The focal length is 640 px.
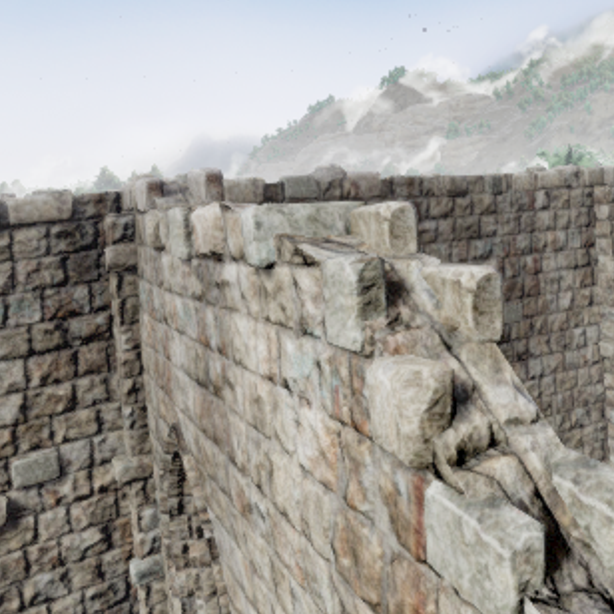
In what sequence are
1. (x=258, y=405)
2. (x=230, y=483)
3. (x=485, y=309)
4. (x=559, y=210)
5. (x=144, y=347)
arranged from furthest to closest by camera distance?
1. (x=559, y=210)
2. (x=144, y=347)
3. (x=230, y=483)
4. (x=258, y=405)
5. (x=485, y=309)

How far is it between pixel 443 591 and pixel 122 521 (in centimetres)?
770

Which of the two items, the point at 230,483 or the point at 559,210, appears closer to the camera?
the point at 230,483

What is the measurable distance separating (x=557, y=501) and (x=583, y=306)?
11.4m

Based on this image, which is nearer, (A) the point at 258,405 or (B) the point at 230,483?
(A) the point at 258,405

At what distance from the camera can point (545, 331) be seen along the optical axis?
12.5 meters

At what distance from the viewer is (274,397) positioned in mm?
4376

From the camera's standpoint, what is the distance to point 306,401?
3882 mm

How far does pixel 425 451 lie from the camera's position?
266cm

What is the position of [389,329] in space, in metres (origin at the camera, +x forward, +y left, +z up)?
(3.08, -0.41, -0.10)

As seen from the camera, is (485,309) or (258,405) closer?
(485,309)

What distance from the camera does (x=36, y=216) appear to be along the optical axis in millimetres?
8465

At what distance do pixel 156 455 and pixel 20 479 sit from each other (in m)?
1.72

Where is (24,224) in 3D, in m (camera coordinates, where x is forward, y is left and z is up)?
(8.46, 3.53, 1.09)

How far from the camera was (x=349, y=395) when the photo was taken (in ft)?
11.0

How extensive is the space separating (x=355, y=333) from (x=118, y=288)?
20.2 ft

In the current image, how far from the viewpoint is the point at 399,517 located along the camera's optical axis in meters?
3.00

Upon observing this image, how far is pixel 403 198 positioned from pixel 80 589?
7475 mm

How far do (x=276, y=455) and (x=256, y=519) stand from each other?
2.91ft

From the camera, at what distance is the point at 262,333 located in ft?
14.7

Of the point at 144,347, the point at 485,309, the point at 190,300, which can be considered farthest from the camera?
the point at 144,347

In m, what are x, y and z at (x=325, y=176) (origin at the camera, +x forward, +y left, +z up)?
(10.22, -0.34, 2.14)

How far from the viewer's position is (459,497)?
2.52 meters
